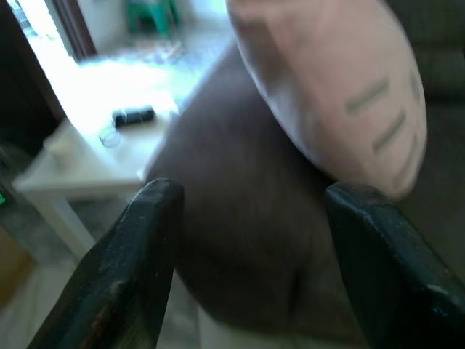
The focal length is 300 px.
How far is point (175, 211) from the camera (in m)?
0.088
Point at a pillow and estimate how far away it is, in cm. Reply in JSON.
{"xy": [334, 86], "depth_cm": 30.9}
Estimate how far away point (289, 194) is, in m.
0.367
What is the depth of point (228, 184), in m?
0.351
